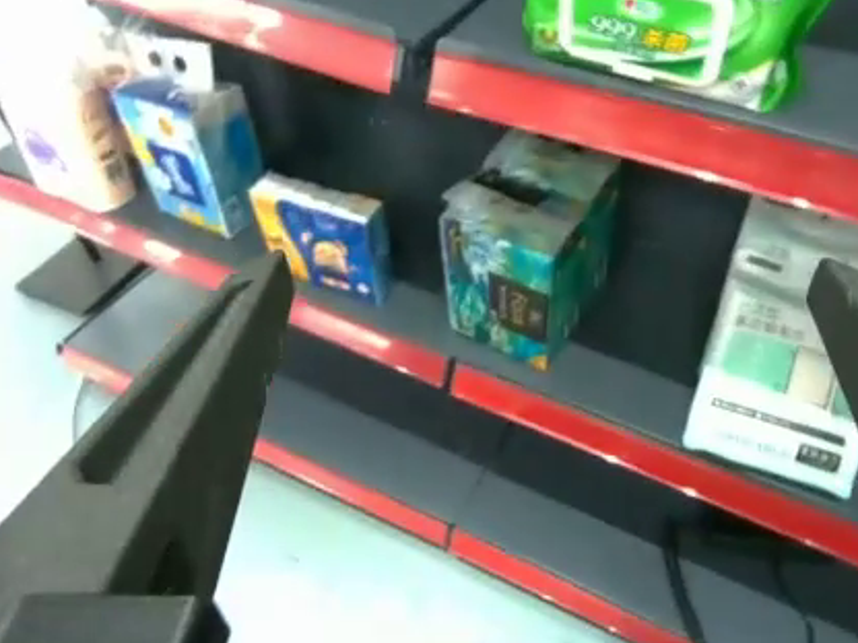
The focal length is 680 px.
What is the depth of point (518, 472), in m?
1.071
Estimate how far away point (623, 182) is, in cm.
83.3
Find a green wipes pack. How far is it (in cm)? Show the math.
Position in the image: (677, 7)
Edges: (524, 19), (813, 19)
Span in the image = 813 − 524 = 289 px
Real span ≈ 19.0 cm
Distance = focal length × real span ÷ span in the image = 680 × 19.0 ÷ 289 = 44.7 cm
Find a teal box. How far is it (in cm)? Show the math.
Position in the image: (186, 126)
Edges: (174, 83), (217, 234)
Span in the image = √((217 − 174)² + (234 − 83)²) = 157 px
Real span ≈ 18.9 cm
Distance = focal length × real span ÷ span in the image = 680 × 18.9 ÷ 157 = 81.9 cm
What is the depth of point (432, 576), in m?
1.085
